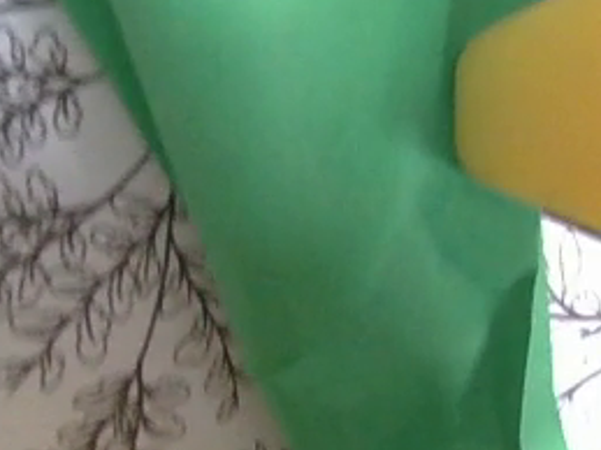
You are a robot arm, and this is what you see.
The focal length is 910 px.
**Question:** I'm wondering how far pixel (179,235) is from pixel (551,414). [cm]
**Answer:** 5.2 cm.

**Question:** Find the depth of pixel (288,309). [cm]
**Answer:** 9.8 cm.

**Question:** Range to pixel (551,414) (cm)?
**Answer:** 11.3 cm.

**Question:** Quick sanity check: pixel (358,10) more than 13 cm out from the camera?
**Answer:** No.

**Question:** How far does pixel (216,191) lie from the point of view of this shot (cm)?
**Answer:** 9.3 cm.

**Question:** So how far away from us is pixel (230,372) in this picture (cm)?
**Answer:** 10.0 cm.

